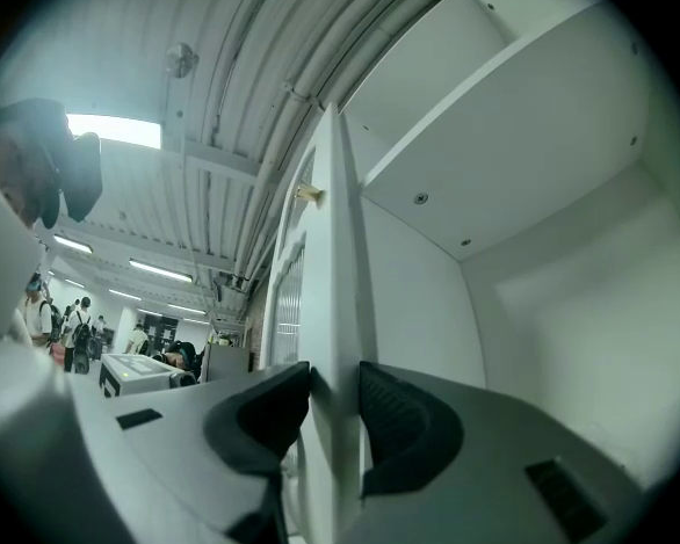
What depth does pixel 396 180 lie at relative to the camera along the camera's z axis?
0.485 ft

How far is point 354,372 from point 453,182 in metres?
0.185

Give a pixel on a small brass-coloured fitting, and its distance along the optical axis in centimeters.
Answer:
[306, 195], 14.8 centimeters

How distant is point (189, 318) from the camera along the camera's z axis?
3471 millimetres

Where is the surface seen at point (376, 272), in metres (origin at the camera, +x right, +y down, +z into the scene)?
(0.027, 0.000, 0.130)

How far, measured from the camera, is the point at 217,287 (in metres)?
2.925

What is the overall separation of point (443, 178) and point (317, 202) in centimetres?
12.0

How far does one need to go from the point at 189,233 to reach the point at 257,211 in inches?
60.36

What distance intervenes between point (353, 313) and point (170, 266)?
3720 millimetres

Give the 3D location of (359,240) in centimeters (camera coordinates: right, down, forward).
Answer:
(1.5, -2.4, 13.4)

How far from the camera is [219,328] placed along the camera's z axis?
232.4 cm

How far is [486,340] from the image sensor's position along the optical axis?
8.43 inches

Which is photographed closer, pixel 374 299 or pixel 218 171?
pixel 374 299

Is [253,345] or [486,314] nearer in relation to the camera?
[486,314]

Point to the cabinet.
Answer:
[519, 137]

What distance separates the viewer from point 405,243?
0.579ft

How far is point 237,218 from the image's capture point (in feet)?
6.059

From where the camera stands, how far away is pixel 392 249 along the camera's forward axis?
0.509 ft

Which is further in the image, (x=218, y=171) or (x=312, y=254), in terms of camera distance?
(x=218, y=171)
